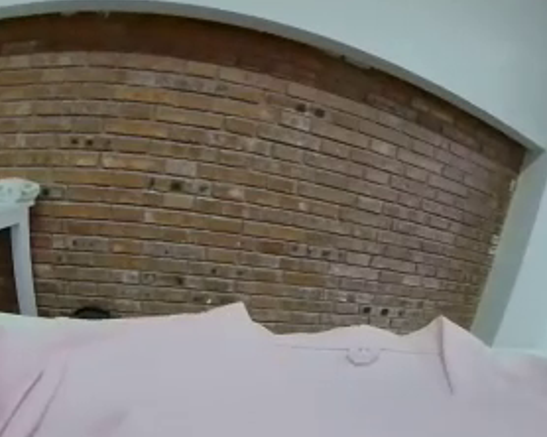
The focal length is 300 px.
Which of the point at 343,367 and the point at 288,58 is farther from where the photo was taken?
the point at 288,58

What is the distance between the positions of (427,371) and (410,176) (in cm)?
114.9

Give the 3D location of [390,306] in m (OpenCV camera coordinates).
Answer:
(0.530, 0.392, 1.260)

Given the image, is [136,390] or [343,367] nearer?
[136,390]

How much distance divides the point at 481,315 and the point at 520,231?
51.2 cm

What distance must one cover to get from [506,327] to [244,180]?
141.5 cm

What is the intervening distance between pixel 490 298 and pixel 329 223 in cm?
96.1

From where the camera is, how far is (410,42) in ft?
3.35

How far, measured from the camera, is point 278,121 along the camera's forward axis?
114.8 cm

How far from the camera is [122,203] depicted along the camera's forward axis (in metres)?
1.13

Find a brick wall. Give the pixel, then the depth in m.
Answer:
(140, 154), 1.122 m

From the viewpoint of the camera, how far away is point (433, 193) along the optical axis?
4.010 ft

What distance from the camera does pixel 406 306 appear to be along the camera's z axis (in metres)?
1.27

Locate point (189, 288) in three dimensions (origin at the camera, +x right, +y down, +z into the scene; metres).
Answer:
(-0.331, 0.256, 1.180)

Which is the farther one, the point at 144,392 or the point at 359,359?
the point at 359,359

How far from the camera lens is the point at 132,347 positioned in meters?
0.18

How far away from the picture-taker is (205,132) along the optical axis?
1134 mm

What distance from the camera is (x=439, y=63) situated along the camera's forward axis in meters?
1.03
